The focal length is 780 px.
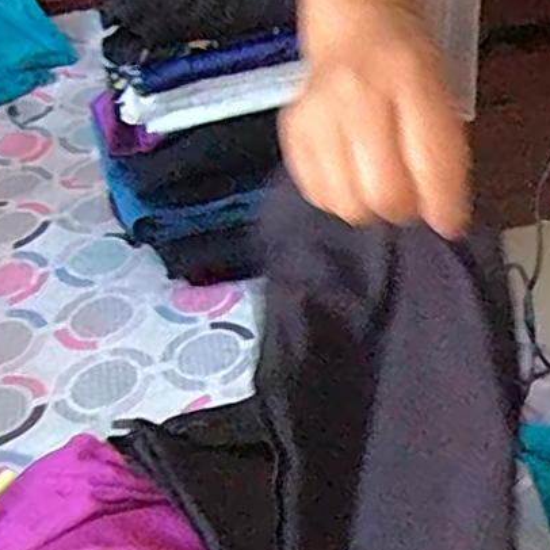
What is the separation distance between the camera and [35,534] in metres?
0.535

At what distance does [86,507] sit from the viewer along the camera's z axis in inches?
21.46

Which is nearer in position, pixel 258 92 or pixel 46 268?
pixel 258 92

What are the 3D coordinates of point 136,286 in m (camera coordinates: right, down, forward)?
(-0.160, 0.013, 0.910)

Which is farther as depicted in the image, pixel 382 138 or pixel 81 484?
pixel 81 484

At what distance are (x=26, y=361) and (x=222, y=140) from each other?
12.43 inches

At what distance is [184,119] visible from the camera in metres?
0.836

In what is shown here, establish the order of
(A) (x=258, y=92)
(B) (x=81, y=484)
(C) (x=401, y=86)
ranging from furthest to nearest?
(A) (x=258, y=92), (B) (x=81, y=484), (C) (x=401, y=86)

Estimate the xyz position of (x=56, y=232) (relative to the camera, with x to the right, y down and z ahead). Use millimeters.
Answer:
(-271, -53, 985)

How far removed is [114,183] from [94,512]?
1.311ft

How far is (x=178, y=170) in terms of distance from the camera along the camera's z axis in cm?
84.5

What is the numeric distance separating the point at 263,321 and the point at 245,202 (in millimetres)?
133

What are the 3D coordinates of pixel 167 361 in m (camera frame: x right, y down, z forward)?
(-0.112, 0.089, 0.821)

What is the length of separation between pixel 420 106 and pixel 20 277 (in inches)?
29.02

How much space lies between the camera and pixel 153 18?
87.4 cm

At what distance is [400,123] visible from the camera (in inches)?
11.53

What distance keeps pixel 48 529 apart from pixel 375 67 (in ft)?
1.300

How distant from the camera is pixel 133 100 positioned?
32.34 inches

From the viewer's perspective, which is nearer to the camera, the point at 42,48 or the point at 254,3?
the point at 254,3

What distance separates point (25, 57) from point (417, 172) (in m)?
1.166

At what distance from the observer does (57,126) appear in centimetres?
116.8

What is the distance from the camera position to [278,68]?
2.740 ft

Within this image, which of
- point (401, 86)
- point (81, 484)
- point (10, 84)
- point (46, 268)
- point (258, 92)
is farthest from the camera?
point (10, 84)
